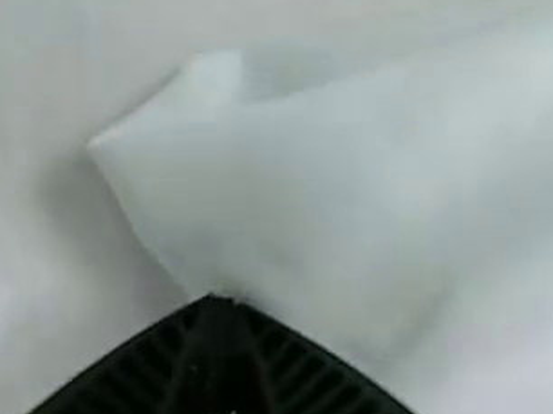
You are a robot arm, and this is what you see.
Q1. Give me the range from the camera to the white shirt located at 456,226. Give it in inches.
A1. 5.9

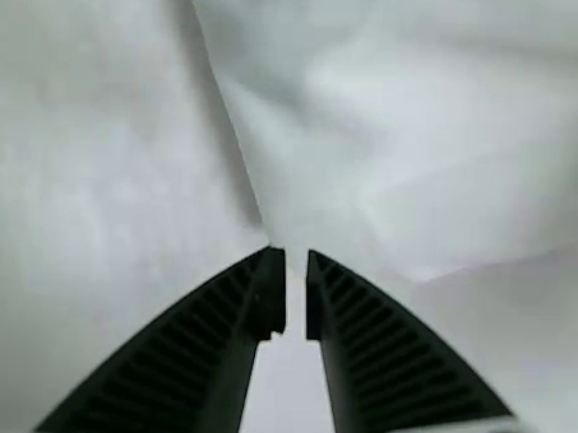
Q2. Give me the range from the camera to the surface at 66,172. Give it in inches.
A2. 6.9

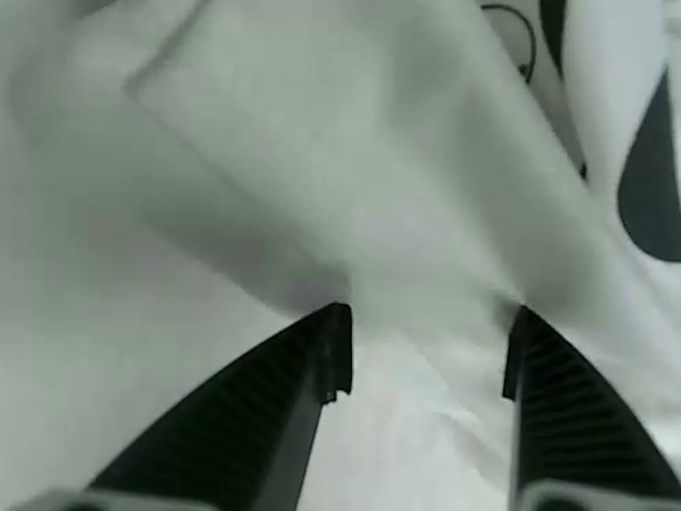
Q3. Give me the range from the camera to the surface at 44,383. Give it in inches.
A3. 6.4

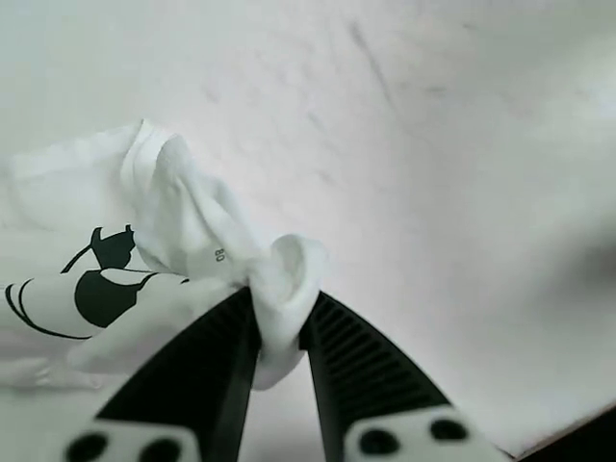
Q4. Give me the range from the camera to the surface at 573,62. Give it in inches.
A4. 9.4

